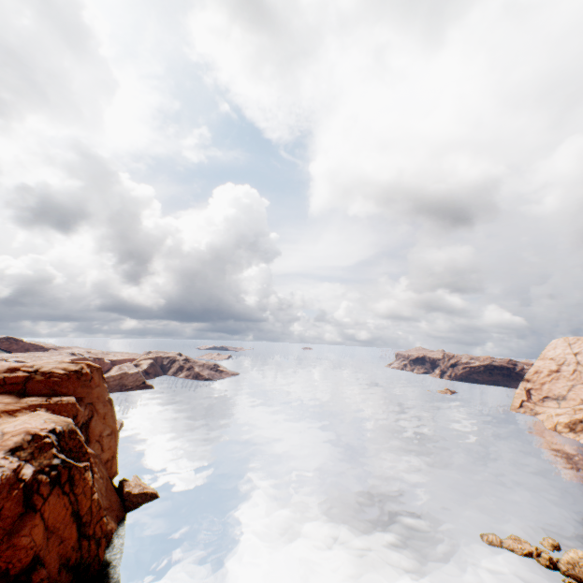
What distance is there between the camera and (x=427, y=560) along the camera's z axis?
35277 millimetres

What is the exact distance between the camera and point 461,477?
184ft

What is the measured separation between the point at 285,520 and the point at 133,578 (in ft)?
62.5

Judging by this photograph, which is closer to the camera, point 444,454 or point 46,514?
point 46,514

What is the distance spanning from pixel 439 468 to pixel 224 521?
43.5 metres

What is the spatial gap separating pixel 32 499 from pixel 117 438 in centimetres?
3046

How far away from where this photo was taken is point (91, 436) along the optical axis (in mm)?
46401

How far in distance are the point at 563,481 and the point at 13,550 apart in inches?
3221

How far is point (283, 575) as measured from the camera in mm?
32232

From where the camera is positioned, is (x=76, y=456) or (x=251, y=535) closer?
(x=76, y=456)

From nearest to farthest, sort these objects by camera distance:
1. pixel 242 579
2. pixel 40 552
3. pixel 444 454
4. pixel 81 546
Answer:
pixel 40 552, pixel 81 546, pixel 242 579, pixel 444 454

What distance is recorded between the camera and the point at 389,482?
53.3m

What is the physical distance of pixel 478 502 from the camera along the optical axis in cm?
4789

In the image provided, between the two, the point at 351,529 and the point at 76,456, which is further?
the point at 351,529

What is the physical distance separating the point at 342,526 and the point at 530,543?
24440 mm

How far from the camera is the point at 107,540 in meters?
34.8

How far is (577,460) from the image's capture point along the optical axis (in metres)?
66.4

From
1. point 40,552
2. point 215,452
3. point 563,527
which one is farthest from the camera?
point 215,452

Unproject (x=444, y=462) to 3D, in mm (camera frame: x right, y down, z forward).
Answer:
(31942, 36264, 62464)

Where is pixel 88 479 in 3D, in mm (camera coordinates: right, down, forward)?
(-21453, 20035, 31227)

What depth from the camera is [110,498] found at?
133ft

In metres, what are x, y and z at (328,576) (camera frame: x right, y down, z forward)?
(4.06, 31.28, 32.22)

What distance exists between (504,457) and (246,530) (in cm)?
6056
